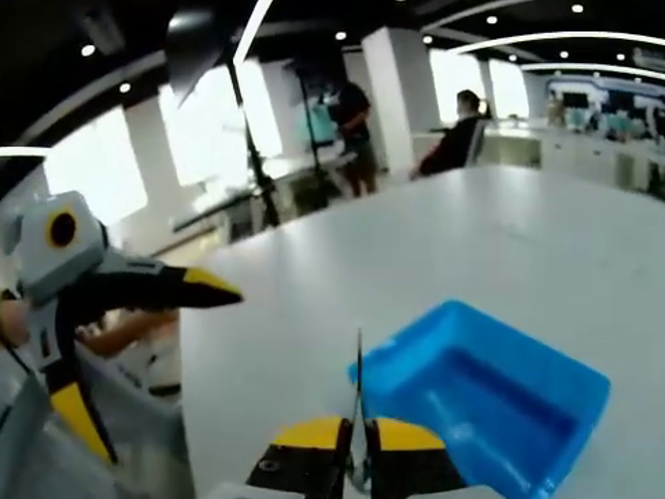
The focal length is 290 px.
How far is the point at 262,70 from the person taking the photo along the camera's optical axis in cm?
340.3

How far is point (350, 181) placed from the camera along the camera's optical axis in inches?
94.20

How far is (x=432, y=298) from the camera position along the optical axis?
346 mm

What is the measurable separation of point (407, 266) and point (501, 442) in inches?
11.97

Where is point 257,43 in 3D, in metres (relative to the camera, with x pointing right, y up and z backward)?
(-1.079, 2.839, -3.149)

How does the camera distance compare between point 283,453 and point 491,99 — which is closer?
point 283,453

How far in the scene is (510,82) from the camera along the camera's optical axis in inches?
166.96

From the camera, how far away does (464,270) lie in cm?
38.4

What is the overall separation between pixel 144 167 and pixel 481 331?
4.258 meters

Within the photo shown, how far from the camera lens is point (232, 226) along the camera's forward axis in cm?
214.7

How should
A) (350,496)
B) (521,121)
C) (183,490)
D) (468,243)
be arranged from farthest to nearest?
(521,121) > (468,243) > (183,490) > (350,496)

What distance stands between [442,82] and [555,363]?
4.867 meters

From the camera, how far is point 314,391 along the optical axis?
0.256 m

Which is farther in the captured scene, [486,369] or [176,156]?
[176,156]

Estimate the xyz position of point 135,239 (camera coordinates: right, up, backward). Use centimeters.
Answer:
(-282.7, 21.1, -346.3)

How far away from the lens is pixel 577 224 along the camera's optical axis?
1.397 feet

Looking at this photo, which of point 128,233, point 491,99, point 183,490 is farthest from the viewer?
point 491,99

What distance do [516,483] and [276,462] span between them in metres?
0.181

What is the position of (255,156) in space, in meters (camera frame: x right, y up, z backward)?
(-0.252, 0.303, -0.893)

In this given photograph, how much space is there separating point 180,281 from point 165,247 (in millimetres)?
4190

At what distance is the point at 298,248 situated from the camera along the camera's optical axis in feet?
1.977

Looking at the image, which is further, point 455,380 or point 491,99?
point 491,99

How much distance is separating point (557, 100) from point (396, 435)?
528.7cm
